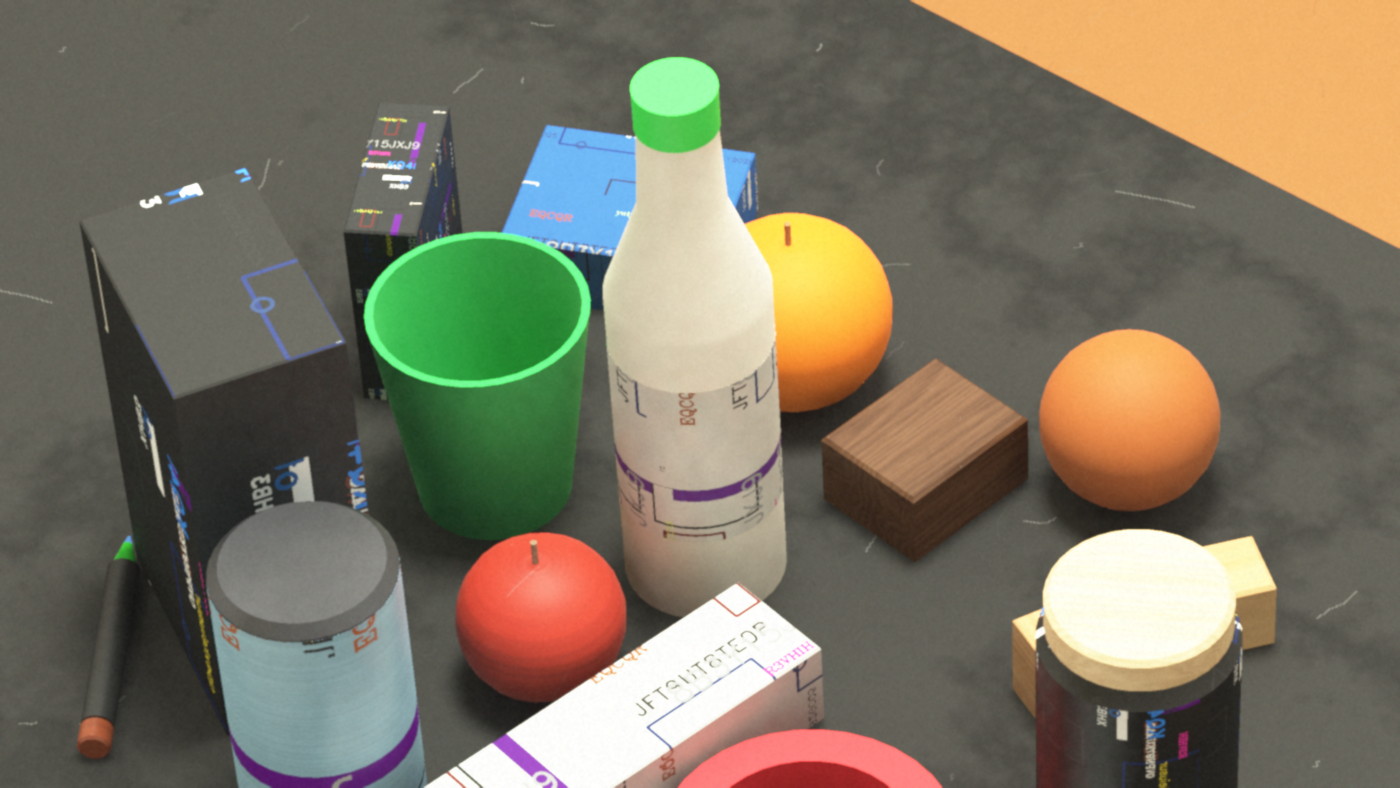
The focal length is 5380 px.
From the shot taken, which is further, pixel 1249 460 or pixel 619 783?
pixel 1249 460

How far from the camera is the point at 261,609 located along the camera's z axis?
71.37 inches

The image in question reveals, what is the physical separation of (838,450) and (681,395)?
111 mm

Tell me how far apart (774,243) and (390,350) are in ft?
0.49

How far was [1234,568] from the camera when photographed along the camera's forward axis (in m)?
1.93

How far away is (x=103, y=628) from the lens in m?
1.96

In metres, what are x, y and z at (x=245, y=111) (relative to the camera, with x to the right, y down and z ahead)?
(-0.185, -0.115, 2.185)

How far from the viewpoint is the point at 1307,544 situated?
78.01 inches

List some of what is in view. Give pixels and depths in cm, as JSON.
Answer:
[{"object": "bottle", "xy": [692, 362], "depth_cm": 187.9}, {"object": "ball", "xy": [1129, 420], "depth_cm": 195.2}]

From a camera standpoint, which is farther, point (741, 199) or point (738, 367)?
point (741, 199)

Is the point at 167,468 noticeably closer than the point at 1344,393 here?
Yes

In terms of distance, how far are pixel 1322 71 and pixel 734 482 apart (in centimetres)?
139.4

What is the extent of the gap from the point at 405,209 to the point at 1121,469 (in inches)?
11.20

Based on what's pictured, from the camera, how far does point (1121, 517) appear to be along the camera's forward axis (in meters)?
2.00

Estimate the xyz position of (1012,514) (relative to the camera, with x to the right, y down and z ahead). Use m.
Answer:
(0.116, 0.045, 2.000)

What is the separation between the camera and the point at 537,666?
1.91 meters

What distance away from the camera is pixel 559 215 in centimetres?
208.4

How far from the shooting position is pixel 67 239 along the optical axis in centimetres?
213.4
